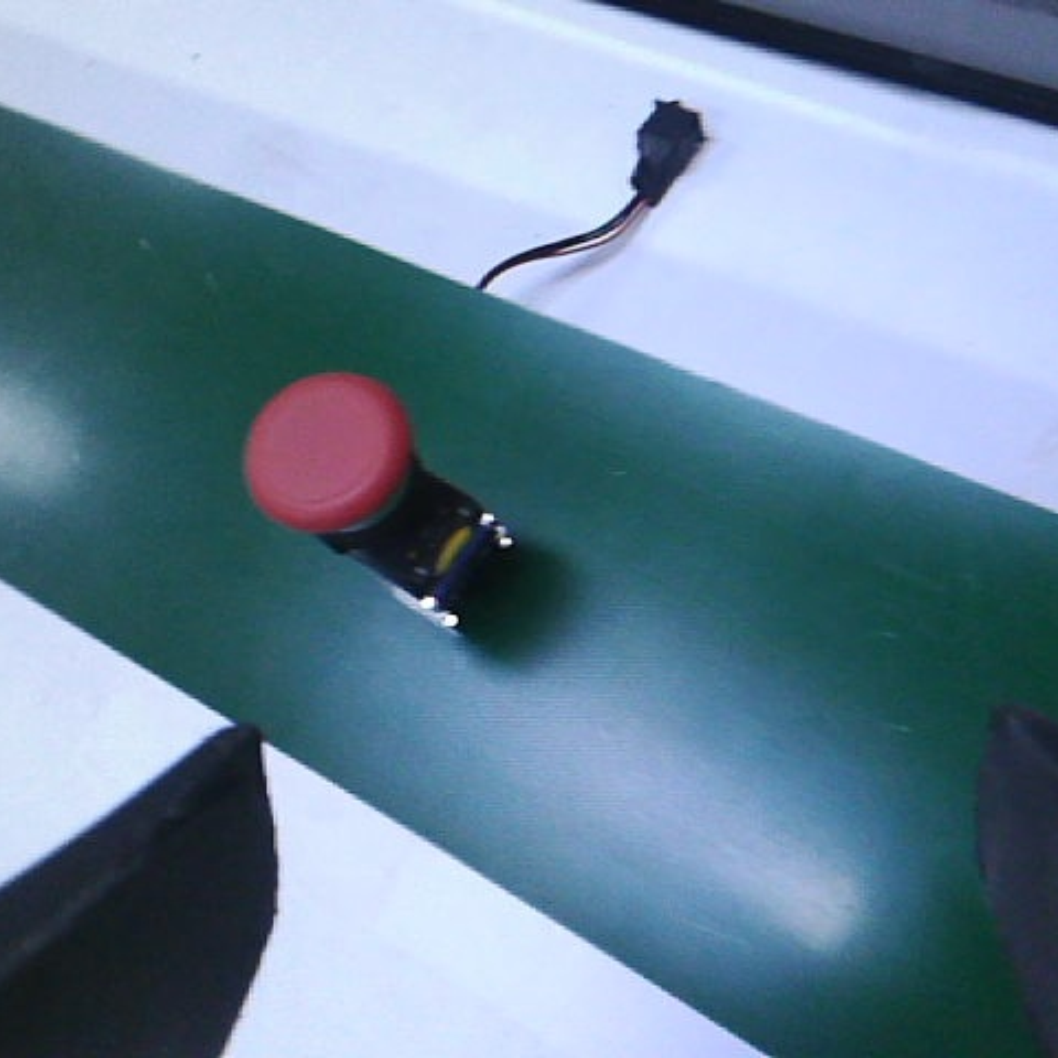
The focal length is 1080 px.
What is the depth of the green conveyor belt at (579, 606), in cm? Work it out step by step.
Physical size ≈ 14.4 cm
Edge pixels: (478, 868), (671, 368)
Apparent size = √((671 − 478)² + (868 − 368)²) = 536 px
Depth = focal length × physical size / apparent size = 1080 × 14.4 / 536 = 29.0 cm
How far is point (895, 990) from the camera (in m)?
0.24
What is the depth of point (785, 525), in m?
0.29
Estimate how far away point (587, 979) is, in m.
0.32
